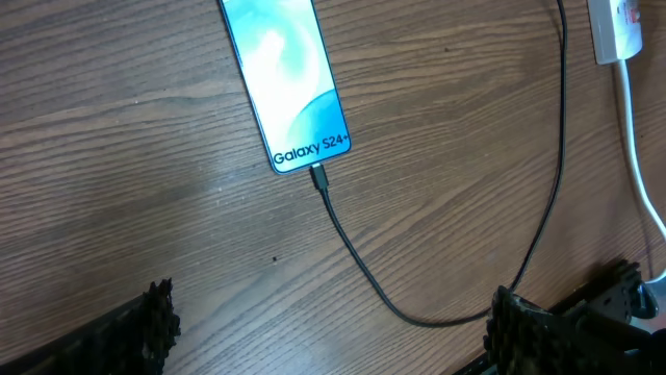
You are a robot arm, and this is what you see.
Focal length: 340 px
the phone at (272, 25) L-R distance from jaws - left by 5.0 centimeters
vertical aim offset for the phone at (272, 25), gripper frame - up by 7.1 centimeters
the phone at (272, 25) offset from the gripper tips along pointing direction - 23.2 centimeters
